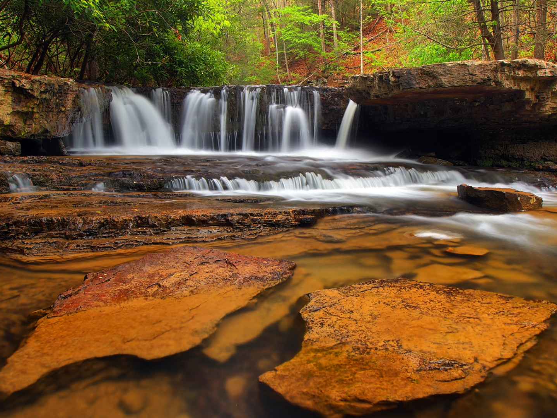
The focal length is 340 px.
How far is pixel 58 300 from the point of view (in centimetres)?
235

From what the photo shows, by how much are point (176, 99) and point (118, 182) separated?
7274 mm

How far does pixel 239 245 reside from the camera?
3.58 meters

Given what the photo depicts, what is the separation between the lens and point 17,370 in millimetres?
1760

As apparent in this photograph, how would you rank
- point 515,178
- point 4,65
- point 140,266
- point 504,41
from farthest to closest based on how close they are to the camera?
point 504,41, point 4,65, point 515,178, point 140,266

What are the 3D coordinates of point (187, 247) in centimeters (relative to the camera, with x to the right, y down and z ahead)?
(-81, 35, 322)

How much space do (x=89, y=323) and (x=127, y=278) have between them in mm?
554

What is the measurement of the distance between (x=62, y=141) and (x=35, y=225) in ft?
24.6

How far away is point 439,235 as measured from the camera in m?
3.89

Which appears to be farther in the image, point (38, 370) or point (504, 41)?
point (504, 41)

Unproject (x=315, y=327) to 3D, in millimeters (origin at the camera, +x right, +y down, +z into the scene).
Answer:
(217, 683, 1970)

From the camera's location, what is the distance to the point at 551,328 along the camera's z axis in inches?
74.9

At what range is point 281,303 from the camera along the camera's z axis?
238 cm

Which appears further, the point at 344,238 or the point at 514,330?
the point at 344,238

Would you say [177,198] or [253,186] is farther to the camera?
[253,186]

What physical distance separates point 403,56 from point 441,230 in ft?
54.9

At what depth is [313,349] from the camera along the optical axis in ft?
5.85

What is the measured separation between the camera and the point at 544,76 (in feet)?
22.7

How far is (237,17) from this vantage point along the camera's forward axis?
72.1 ft

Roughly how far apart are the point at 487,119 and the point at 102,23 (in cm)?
1072

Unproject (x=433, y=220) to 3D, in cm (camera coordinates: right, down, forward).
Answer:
(220, 16, 467)

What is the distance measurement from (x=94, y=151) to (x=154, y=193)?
6.21m

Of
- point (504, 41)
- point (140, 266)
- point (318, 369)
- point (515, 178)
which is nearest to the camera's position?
point (318, 369)
